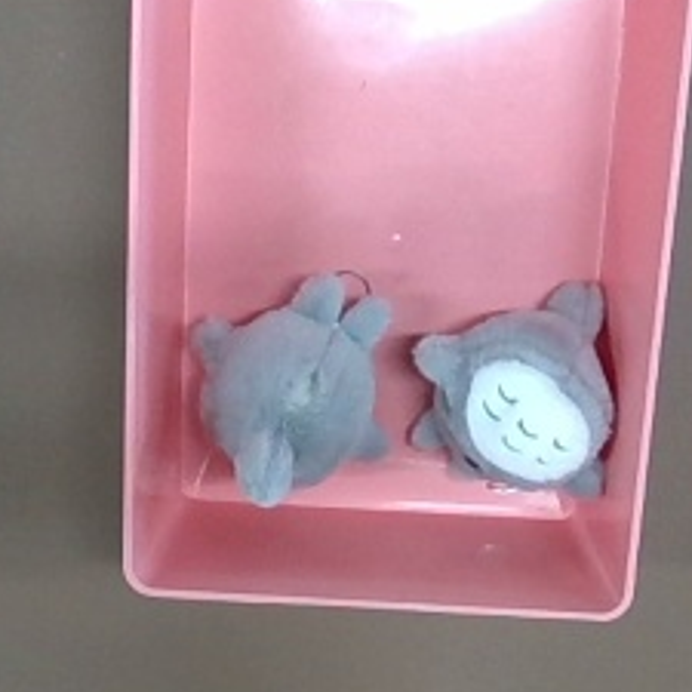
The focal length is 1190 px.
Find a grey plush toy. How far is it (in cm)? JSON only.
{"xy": [293, 389], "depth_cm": 57.1}
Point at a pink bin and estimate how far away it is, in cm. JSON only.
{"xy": [422, 99], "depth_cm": 60.8}
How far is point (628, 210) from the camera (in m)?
0.581
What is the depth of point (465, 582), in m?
0.584
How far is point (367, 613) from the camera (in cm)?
66.8
